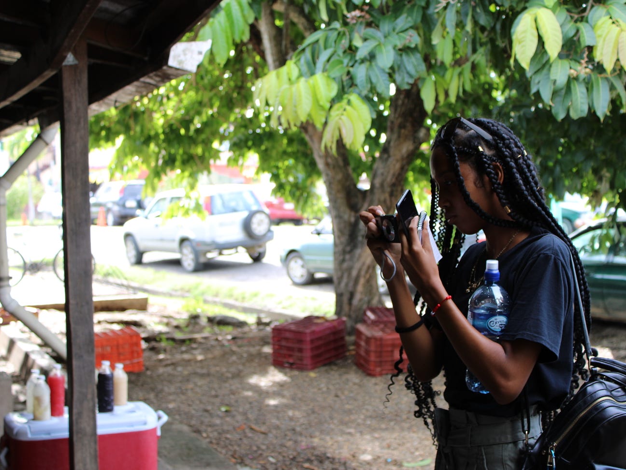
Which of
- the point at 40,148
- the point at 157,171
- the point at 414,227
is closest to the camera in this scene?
the point at 414,227

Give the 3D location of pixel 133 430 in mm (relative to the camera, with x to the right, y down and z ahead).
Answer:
(-979, 1067, 3631)

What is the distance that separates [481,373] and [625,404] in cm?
38

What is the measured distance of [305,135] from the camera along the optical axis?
24.7 feet

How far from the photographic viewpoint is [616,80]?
4044 mm

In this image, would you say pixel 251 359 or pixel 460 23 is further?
pixel 251 359

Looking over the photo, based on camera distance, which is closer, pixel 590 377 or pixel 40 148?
pixel 590 377

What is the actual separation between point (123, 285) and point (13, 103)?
346 inches

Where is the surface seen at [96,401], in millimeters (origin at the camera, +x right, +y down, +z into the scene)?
(-1152, 887, 3551)

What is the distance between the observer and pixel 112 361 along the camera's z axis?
22.1 feet

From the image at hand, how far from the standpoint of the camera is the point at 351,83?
467 centimetres

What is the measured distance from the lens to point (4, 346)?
267 inches

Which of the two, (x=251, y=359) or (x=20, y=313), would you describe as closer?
(x=20, y=313)

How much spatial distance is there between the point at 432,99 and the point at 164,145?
5378 mm

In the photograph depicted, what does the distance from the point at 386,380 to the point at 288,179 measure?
4.46 meters

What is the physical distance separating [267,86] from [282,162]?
550 centimetres

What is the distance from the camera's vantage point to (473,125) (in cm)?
179

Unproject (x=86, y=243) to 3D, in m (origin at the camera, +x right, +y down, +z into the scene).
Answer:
(-1.06, 0.04, 3.12)

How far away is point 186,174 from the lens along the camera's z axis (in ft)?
32.0

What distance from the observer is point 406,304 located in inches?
73.9

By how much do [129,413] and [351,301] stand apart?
14.4ft

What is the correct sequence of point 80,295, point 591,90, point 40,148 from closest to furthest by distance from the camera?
point 80,295 < point 591,90 < point 40,148

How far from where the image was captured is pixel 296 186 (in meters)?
10.1
